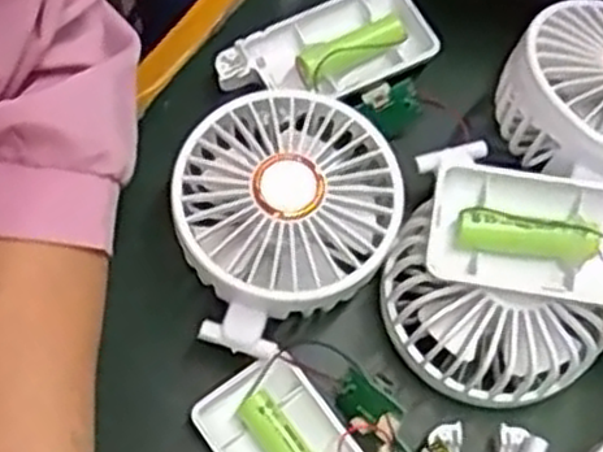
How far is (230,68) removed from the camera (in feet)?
1.37

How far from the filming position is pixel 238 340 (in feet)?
1.17

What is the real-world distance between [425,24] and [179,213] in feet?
0.49

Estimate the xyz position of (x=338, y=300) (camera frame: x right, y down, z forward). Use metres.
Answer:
(0.014, 0.030, 0.374)

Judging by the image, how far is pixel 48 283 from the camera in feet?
1.08

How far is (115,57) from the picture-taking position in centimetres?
36.7

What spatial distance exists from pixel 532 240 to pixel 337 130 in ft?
0.32

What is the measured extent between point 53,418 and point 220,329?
0.07 m

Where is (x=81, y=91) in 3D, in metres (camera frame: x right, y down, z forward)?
(-0.082, -0.050, 0.345)

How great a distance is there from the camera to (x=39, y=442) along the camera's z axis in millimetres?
299

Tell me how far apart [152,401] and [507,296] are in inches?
5.62

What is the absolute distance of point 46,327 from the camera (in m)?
0.32

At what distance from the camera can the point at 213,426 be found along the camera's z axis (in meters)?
0.36

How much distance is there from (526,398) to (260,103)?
6.06 inches

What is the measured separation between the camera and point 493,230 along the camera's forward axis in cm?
33.9

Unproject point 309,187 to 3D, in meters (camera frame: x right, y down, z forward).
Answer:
(0.003, -0.014, 0.360)

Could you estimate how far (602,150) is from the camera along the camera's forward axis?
35.7 centimetres
